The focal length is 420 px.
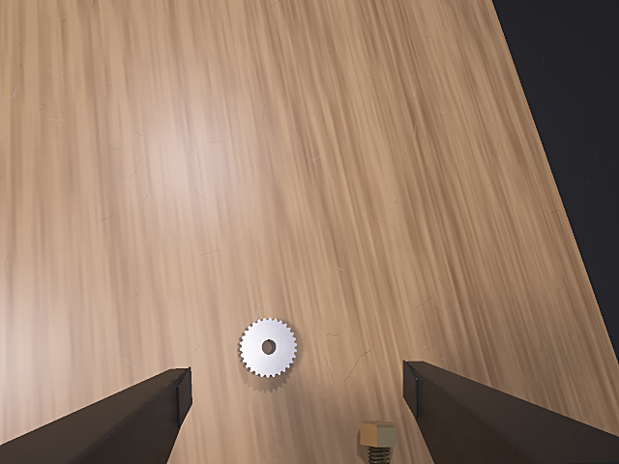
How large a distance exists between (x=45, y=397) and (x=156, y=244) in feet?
0.291

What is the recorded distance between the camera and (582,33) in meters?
1.558

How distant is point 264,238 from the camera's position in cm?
25.2

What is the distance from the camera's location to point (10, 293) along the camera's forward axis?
208 millimetres

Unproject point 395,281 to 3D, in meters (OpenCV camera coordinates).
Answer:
(0.054, 0.032, 0.267)

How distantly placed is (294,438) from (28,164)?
204 millimetres

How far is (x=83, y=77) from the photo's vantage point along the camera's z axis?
0.816ft

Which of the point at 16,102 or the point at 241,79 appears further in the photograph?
the point at 241,79

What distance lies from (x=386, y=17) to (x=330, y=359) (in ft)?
0.854

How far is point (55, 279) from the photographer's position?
0.215 m

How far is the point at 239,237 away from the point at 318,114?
10.3 cm

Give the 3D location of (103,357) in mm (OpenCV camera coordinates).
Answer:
(-103, 63, 211)

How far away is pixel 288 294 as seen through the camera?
0.246m

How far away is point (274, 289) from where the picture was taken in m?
0.245

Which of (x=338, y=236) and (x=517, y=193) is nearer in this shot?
(x=338, y=236)

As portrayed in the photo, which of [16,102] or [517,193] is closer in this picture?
[16,102]

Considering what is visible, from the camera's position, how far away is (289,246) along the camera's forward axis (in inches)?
10.03
